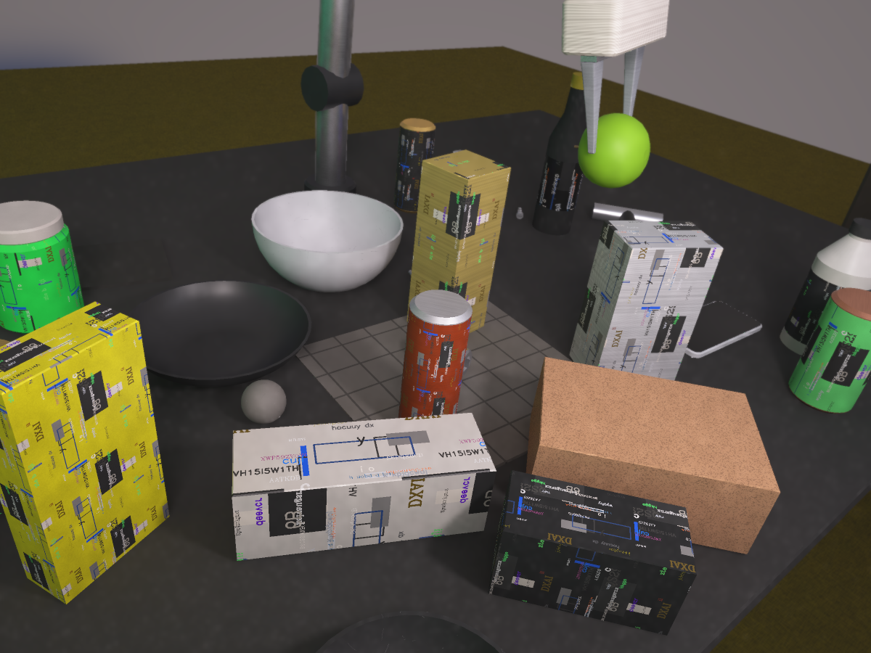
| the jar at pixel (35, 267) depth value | 651 millimetres |
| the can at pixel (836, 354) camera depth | 686 millimetres |
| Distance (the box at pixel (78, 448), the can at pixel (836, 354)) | 684 millimetres |
